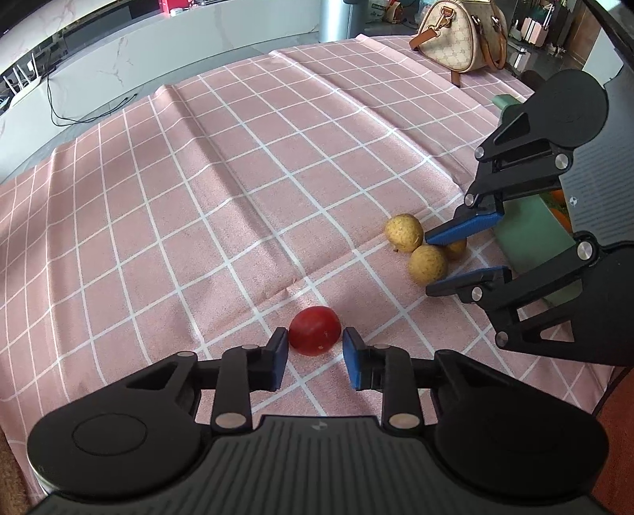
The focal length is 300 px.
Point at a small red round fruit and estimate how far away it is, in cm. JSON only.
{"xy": [314, 330], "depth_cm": 15.2}
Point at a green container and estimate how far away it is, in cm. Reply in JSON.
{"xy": [527, 234], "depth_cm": 15.2}
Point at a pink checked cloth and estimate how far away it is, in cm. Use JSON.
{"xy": [237, 178], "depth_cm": 22.5}
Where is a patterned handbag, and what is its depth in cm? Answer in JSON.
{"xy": [461, 33], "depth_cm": 29.7}
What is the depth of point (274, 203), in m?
0.213
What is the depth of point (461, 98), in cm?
31.3
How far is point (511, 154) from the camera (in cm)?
11.6
